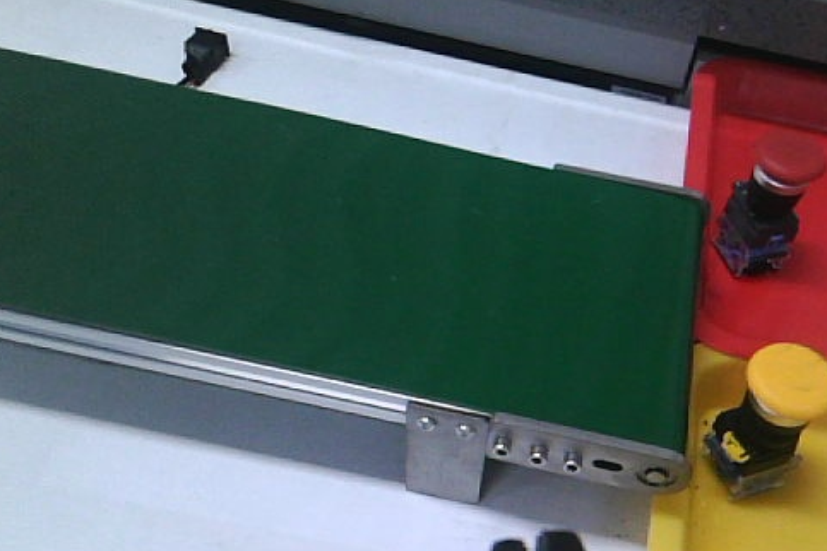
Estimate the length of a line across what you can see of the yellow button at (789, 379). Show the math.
Real size ≈ 3.7 cm
Endpoints: (772, 344), (811, 422)
Apparent size = √((811 − 772)² + (422 − 344)²) = 87 px
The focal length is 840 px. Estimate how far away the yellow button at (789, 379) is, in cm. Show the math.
Distance from the camera = focal length × real size / apparent size = 840 × 3.7 / 87 = 35.7 cm
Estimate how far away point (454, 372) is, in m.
0.34
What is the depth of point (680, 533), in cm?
35.2
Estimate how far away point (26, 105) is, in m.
0.40
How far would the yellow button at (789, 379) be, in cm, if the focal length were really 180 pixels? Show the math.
Distance from the camera = focal length × real size / apparent size = 180 × 3.7 / 87 = 7.7 cm
